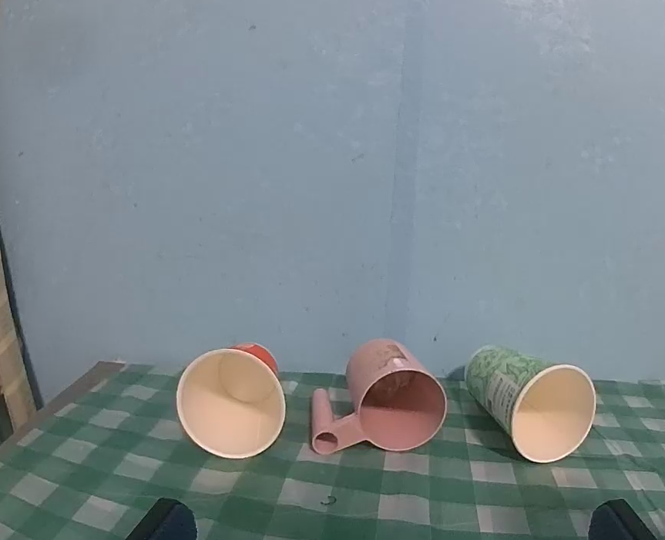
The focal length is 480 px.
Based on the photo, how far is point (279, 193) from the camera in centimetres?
49.9

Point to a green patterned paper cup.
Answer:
(536,400)

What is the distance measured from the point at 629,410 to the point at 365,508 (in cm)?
34.6

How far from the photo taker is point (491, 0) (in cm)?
43.9

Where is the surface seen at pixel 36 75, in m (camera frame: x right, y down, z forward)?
(-0.385, -0.271, 0.493)

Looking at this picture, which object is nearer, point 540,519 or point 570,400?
point 540,519

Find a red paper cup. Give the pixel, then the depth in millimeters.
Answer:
(232, 403), 389 millimeters

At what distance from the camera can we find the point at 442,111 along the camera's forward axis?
46.9 centimetres

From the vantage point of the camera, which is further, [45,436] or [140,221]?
[140,221]

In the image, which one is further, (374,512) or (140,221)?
(140,221)

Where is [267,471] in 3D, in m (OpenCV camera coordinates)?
(-0.052, 0.149, 0.332)

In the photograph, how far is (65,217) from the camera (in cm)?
52.1

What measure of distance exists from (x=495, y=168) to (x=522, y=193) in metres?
0.040

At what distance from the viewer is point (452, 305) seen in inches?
19.92

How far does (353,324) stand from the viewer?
0.517 metres

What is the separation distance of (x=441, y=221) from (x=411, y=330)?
12.5 cm

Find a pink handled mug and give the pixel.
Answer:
[394, 404]

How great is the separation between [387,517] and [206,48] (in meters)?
0.491

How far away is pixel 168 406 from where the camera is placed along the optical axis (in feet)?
1.408

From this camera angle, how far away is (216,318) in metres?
0.527
